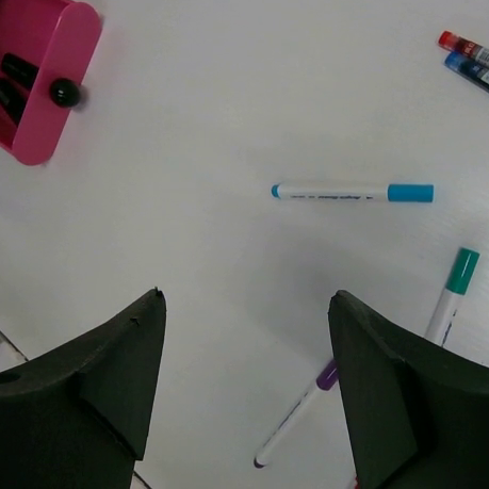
Input: What forward distance along the gripper's pointing direction separates the fingertips from the purple-capped pen at x=326, y=379? Reply in plain English.
Output: Measured along the approach axis, the fingertips are short of the purple-capped pen at x=326, y=379 by 1.8 inches.
Input: Which way should the end effector shift to line up with the purple-capped pen at x=326, y=379, left or right? Reply in plain English.
Output: To grasp the purple-capped pen at x=326, y=379, the jaws have to slide right.
Input: How far must the arm move sideways so the gripper is aligned with the black knob at x=66, y=94? Reply in plain English.
Output: I need to move sideways to line up with the black knob at x=66, y=94, and the move is 7.3 inches left.
Input: how much further does the gripper need to advance to be level with the black knob at x=66, y=94
Reply in plain English.
Output: For the fingertips to be even with the black knob at x=66, y=94, the arm must advance 12.2 inches.
